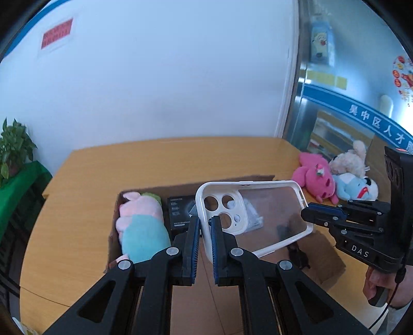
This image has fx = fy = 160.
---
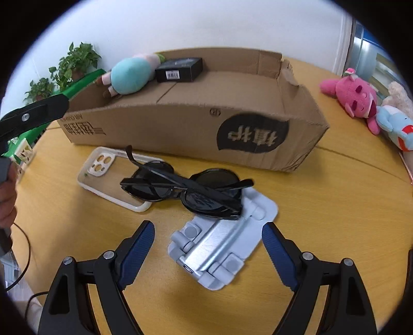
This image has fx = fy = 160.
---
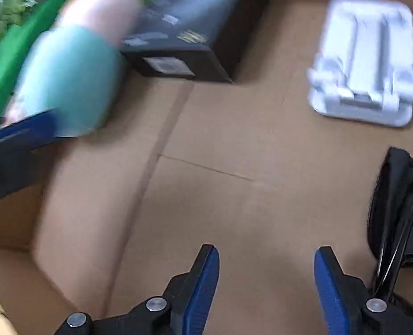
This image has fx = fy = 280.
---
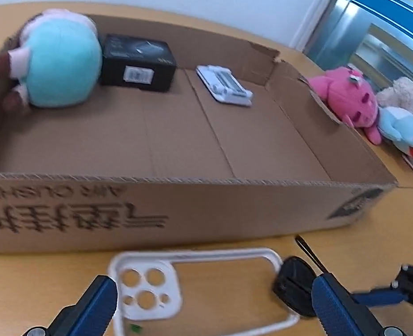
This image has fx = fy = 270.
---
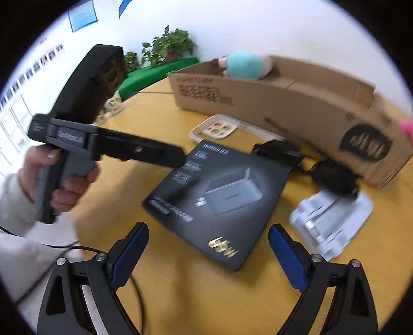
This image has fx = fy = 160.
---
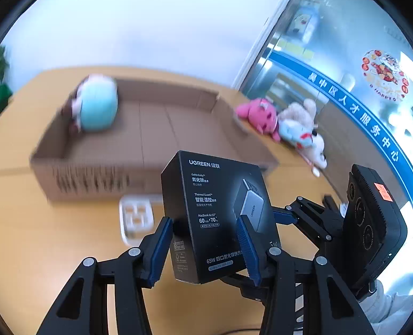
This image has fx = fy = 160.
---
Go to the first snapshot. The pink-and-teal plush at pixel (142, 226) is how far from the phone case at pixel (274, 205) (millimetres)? 218
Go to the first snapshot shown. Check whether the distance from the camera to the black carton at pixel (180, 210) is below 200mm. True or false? false
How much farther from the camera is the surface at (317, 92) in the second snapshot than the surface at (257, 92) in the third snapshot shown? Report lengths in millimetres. 154
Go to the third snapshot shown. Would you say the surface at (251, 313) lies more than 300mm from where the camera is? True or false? false
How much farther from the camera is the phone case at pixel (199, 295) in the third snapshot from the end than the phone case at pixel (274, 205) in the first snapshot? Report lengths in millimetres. 37
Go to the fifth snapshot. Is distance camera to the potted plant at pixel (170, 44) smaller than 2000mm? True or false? true
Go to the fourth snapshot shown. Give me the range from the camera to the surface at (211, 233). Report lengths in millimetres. 215
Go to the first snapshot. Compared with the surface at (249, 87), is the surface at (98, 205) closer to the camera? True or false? true
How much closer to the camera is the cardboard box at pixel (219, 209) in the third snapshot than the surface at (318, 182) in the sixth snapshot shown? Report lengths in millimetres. 427
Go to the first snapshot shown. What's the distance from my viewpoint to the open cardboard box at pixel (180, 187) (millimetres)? 394
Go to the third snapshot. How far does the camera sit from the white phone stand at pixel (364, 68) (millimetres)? 137
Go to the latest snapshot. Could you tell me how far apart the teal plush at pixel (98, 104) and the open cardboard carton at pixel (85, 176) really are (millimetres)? 168
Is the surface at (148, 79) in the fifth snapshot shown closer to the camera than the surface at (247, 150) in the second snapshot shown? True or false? false
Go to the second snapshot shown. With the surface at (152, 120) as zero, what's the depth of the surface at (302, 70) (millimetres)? 317
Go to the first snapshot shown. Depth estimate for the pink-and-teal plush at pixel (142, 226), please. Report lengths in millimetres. 255
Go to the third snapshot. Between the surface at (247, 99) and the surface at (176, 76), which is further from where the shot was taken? surface at (176, 76)
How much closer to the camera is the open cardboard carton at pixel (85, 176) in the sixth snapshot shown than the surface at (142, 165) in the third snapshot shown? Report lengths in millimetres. 62
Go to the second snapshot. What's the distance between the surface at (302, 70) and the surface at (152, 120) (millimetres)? 712
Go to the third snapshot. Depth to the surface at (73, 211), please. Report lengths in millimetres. 262
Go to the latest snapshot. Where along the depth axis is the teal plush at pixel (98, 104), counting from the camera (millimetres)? 251
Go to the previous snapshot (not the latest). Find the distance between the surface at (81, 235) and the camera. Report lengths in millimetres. 188
